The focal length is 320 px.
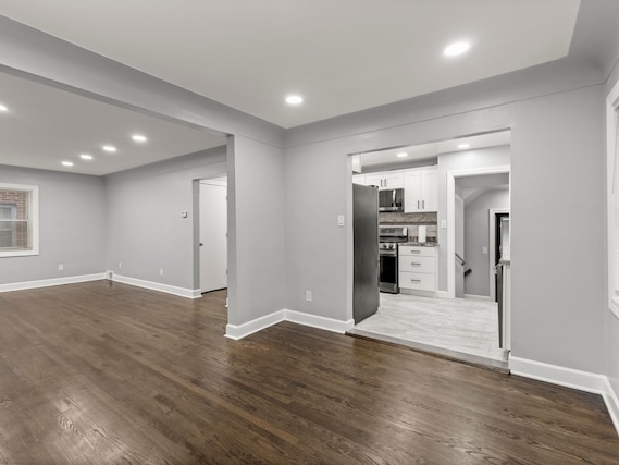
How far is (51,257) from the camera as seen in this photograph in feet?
22.0

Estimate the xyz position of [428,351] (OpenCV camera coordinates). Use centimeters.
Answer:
(117, 117, 316)

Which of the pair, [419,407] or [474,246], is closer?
[419,407]

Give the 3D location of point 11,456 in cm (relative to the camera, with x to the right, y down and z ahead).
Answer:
(-165, 124, 170)

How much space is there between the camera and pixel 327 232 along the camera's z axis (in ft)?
12.7

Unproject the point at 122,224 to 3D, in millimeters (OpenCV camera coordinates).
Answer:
(-4252, -175, 7058)

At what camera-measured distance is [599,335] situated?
2.44 meters

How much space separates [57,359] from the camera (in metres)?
2.97

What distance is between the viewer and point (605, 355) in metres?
2.40

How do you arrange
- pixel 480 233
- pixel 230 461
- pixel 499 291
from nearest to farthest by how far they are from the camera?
pixel 230 461
pixel 499 291
pixel 480 233

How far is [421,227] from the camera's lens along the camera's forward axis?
20.8 ft

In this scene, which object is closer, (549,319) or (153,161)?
(549,319)

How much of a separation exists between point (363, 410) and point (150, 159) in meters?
5.53

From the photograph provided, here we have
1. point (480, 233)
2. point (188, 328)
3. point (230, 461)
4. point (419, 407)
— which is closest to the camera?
point (230, 461)

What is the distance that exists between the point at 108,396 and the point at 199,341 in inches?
47.3

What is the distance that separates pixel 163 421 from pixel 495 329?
368 cm

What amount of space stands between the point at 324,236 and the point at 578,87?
2.62 meters

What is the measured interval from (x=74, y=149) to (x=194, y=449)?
5.08 m

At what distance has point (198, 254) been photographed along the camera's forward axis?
5.72m

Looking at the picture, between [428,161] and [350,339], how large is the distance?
162 inches

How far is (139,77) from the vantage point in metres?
2.56

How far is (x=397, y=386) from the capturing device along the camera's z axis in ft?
8.30

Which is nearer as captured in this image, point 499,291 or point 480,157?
point 499,291
